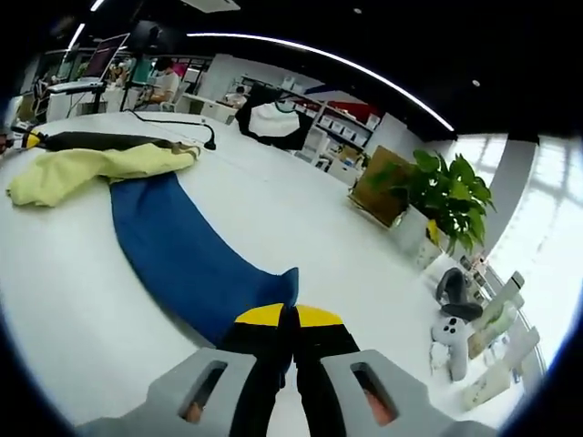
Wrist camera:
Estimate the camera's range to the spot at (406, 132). About 400.5 centimeters
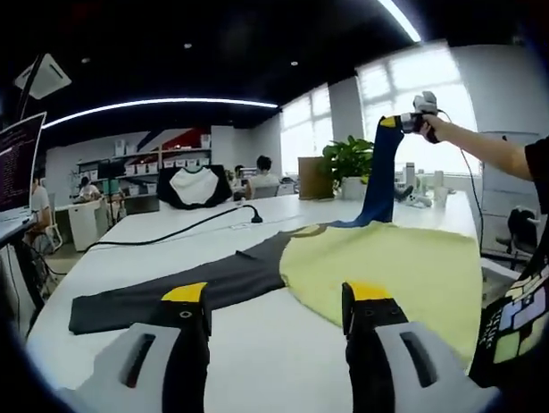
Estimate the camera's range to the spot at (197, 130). About 482.7 centimeters
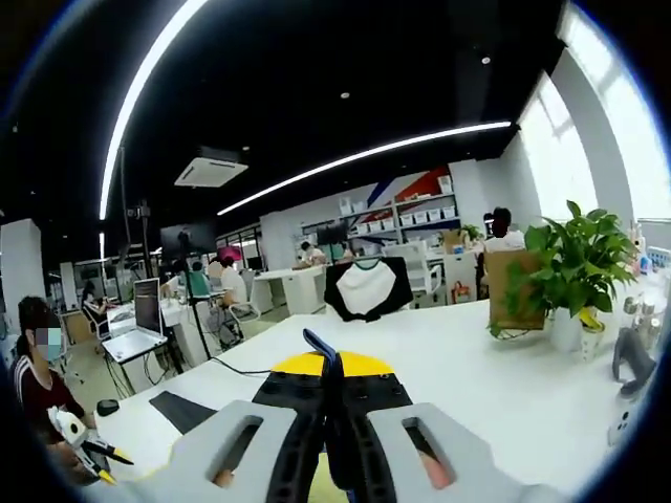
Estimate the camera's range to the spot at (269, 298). About 447.6 centimeters
